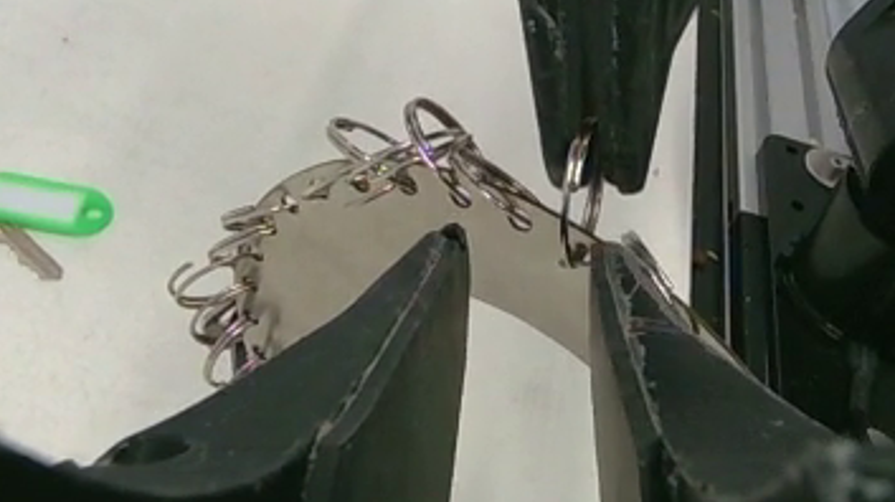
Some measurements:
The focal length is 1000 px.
Prompt: The green-tagged key - right of the hand or not? Return a boolean.
Response: False

Prompt: How far in front of the tool tip does the green-tagged key sit along the tool axis, ignoring sideways offset (meters)? Use a full sentence.
Response: Projected onto the approach axis, the distance from the fingertips to the green-tagged key comes to 0.122 m.

